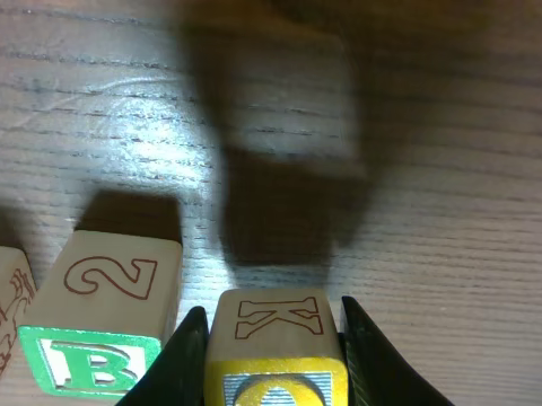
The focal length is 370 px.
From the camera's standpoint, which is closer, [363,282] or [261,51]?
[261,51]

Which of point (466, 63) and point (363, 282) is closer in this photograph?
point (466, 63)

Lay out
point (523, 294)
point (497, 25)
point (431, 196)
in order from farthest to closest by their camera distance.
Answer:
1. point (523, 294)
2. point (431, 196)
3. point (497, 25)

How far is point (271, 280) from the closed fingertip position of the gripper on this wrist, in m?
0.021

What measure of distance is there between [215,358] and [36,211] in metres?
0.062

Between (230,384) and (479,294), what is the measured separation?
8.7cm

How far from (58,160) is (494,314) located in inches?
5.56

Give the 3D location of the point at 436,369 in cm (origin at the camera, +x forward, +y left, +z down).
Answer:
(14.6, -6.6, 6.6)

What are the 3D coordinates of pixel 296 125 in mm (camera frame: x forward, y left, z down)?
(83, -6, -17)

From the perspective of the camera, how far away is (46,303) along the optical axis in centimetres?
8.2

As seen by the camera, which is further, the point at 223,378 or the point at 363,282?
the point at 363,282

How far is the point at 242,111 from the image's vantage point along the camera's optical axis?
0.080 meters

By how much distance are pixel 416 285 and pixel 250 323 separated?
0.060m

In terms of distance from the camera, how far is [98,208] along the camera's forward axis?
95 millimetres

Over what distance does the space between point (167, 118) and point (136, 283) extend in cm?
4.1

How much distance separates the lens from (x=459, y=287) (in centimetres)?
11.7

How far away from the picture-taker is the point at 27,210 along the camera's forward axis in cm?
9.5

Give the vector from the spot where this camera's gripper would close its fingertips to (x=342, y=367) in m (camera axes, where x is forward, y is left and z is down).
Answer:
(-0.017, -0.018, 0.001)

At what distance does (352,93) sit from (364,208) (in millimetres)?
32

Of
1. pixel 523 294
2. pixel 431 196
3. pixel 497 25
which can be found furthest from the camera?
pixel 523 294

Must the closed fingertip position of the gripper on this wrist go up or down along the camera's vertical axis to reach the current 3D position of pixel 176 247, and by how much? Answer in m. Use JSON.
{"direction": "up", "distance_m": 0.022}

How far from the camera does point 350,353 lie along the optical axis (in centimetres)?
7.6

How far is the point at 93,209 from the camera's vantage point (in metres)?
0.095

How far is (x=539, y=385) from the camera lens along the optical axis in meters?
0.155

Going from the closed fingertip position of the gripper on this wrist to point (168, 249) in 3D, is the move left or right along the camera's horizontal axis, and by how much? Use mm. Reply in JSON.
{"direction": "left", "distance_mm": 25}

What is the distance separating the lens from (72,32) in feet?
0.228

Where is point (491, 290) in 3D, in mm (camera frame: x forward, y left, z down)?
(118, -71, 28)
